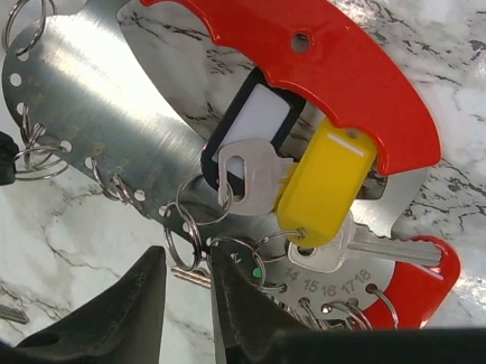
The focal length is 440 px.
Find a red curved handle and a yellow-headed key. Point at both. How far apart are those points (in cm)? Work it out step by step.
Red curved handle: pixel (291, 52), depth: about 13.4 cm
Yellow-headed key: pixel (325, 185), depth: about 14.3 cm
Offset across the image: about 4.2 cm
Depth offset = 14.3 - 13.4 = 0.9 cm
Distance = sqrt(offset across the image^2 + depth offset^2) = sqrt(4.2^2 + 0.9^2) = 4.3 cm
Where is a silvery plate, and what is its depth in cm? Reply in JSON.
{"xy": [91, 105], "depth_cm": 14.3}
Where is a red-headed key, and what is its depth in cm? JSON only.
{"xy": [414, 286], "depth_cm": 15.3}
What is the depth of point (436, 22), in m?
0.136
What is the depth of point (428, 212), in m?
0.151
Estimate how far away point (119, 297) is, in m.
0.099
